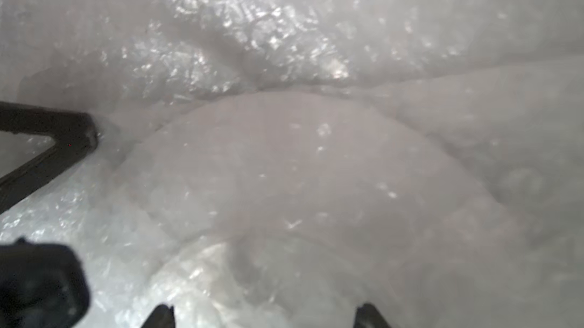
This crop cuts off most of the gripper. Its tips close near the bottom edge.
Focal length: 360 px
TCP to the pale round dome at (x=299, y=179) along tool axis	4cm.
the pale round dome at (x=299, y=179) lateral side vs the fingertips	Right.
